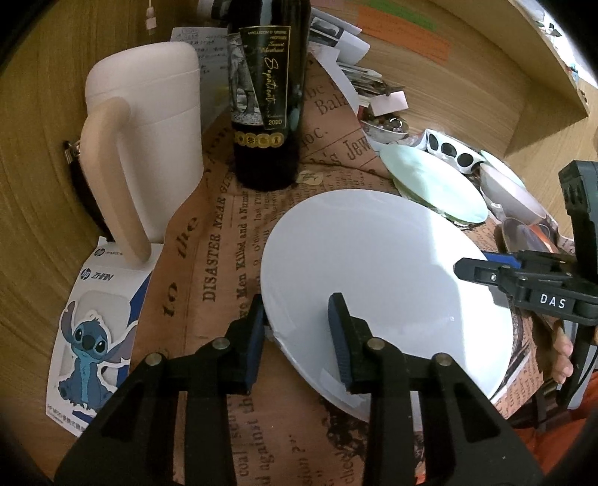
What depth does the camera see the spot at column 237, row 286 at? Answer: approx. 15.1 centimetres
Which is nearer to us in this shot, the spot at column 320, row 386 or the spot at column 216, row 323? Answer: the spot at column 320, row 386
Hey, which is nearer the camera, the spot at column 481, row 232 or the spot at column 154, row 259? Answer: the spot at column 154, row 259
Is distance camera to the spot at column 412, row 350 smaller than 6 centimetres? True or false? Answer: false
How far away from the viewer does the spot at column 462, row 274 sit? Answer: approx. 15.6 centimetres
